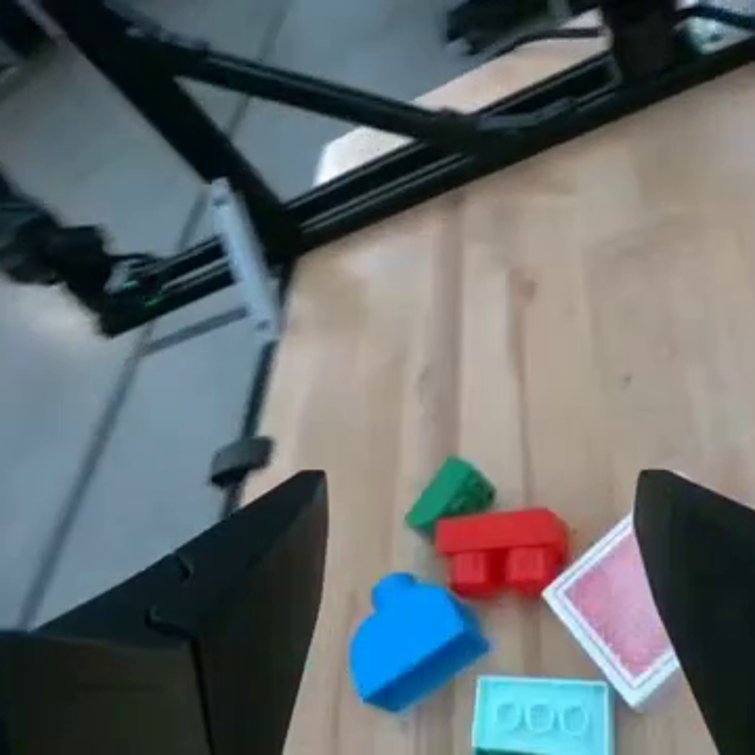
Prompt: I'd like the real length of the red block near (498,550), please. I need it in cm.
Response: 6.6 centimetres

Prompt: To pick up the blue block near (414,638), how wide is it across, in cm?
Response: 6.6 centimetres

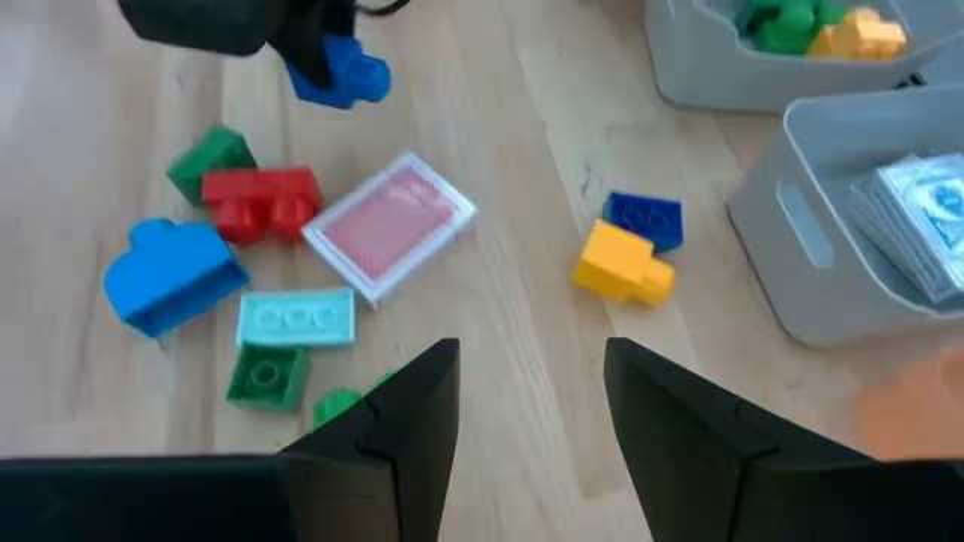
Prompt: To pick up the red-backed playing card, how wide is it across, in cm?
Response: 9.1 centimetres

